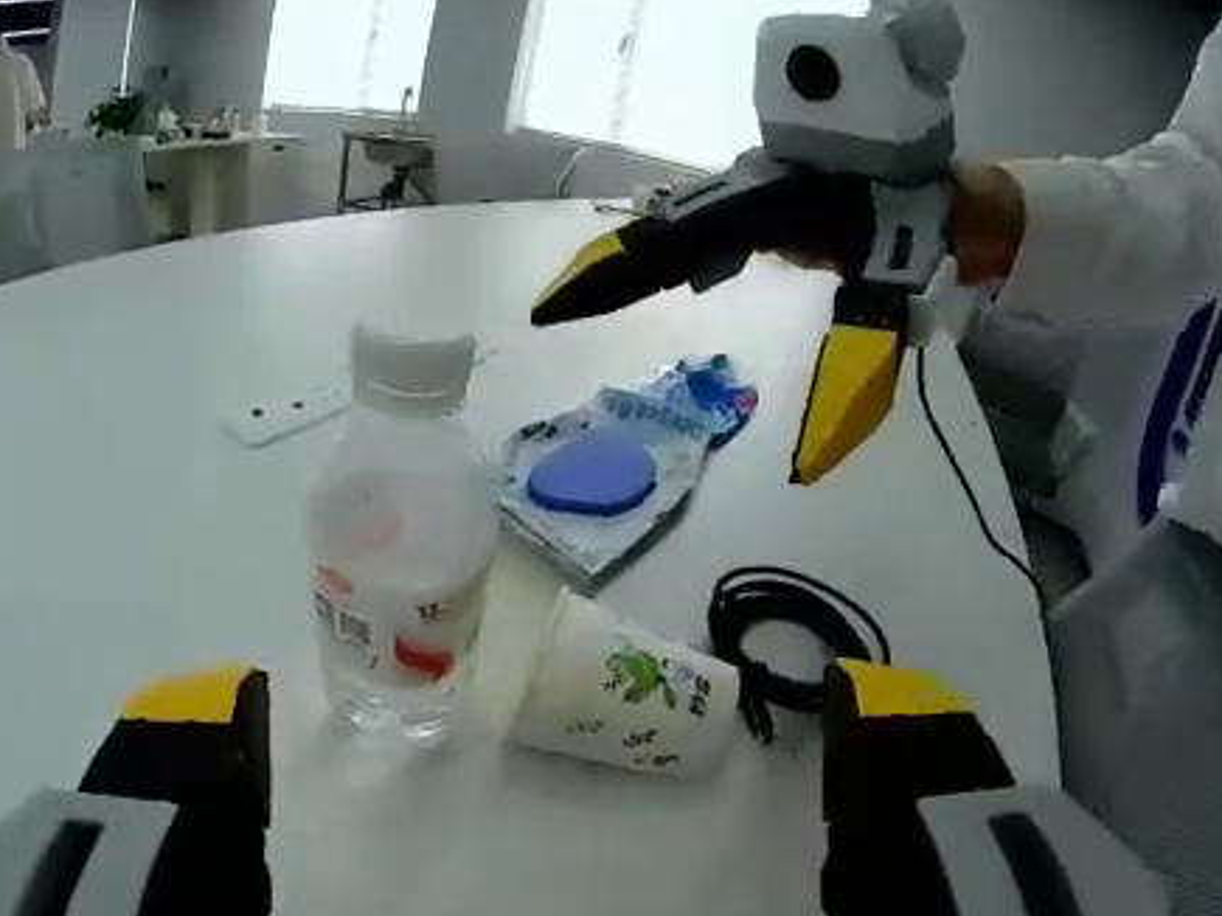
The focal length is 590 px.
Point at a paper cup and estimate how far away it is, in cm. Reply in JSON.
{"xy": [622, 695], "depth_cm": 19.8}
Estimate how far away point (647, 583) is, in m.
0.334
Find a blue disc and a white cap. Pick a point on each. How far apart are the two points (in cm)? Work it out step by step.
Blue disc: pixel (596, 476), depth ≈ 40.1 cm
White cap: pixel (408, 377), depth ≈ 14.1 cm
Difference in the image plane ≈ 8.4 cm
Depth difference = 40.1 − 14.1 = 26.0 cm
Total distance = √(difference in the image plane² + depth difference²) = √(8.4² + 26.0²) = 27.3 cm
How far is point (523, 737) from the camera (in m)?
0.200
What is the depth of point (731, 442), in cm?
50.9
